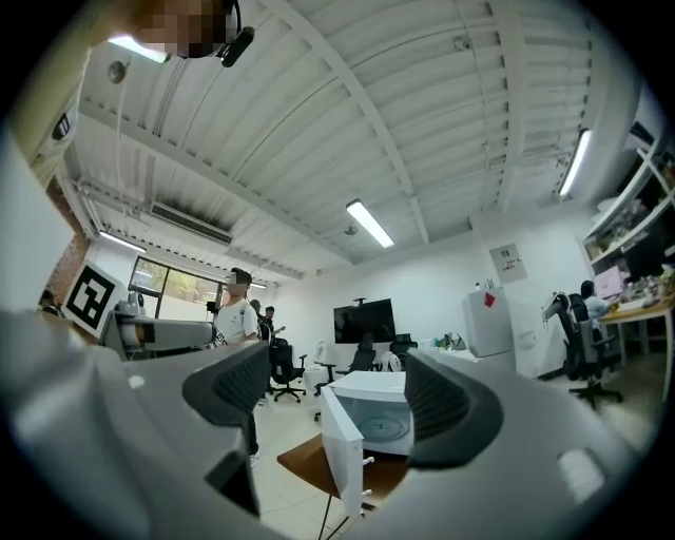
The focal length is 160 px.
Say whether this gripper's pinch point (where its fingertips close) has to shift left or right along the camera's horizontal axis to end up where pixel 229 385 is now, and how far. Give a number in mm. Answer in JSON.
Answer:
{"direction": "left", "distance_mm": 37}

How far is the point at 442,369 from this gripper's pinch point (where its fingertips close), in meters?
0.074

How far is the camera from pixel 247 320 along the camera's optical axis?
1.299m

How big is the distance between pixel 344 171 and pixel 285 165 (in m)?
0.764

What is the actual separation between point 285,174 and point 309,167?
34.8 centimetres

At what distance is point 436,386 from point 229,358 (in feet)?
0.296

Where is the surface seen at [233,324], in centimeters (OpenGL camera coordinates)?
(-94.3, -53.8, -126.3)

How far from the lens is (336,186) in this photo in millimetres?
2101

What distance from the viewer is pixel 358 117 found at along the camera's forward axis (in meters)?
1.309

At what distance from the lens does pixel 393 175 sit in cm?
193.4

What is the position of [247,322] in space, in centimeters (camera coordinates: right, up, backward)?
(-80.9, -51.3, -128.9)

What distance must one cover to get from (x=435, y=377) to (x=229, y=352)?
0.092 metres

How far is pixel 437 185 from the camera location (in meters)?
2.036

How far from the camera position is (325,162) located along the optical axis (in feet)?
5.869

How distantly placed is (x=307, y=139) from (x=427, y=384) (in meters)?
2.113

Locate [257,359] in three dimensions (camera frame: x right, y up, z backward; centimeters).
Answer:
(-4.1, -4.8, -7.1)

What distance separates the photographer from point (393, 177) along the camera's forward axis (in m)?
1.962

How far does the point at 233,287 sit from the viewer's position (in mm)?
1424

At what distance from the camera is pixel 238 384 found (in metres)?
0.055
